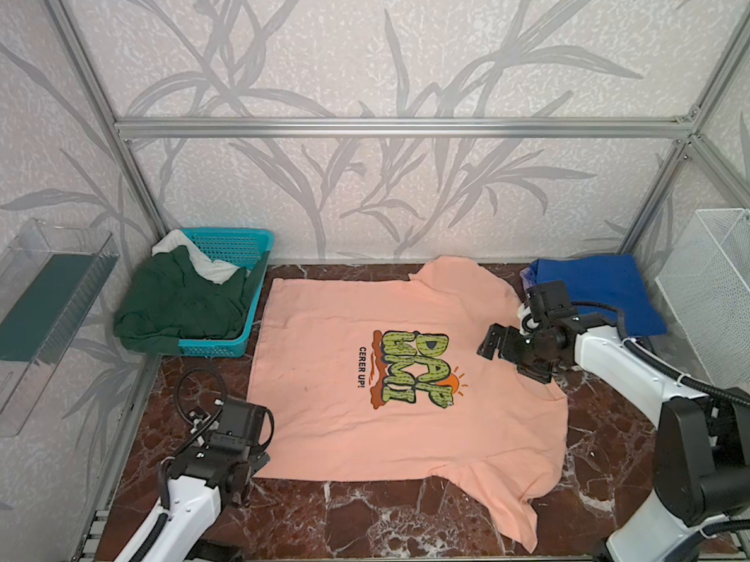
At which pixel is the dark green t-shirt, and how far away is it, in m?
(163, 302), 1.058 m
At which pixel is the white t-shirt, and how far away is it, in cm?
(218, 271), 121.0 cm
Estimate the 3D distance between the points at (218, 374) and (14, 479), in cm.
38.4
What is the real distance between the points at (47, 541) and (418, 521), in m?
0.65
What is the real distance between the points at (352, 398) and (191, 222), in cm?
61.6
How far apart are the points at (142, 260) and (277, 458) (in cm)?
59.0
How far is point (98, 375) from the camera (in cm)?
94.9
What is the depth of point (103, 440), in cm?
96.4
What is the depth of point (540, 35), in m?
0.86
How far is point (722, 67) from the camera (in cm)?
87.6
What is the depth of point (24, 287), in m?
0.74
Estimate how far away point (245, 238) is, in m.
1.20
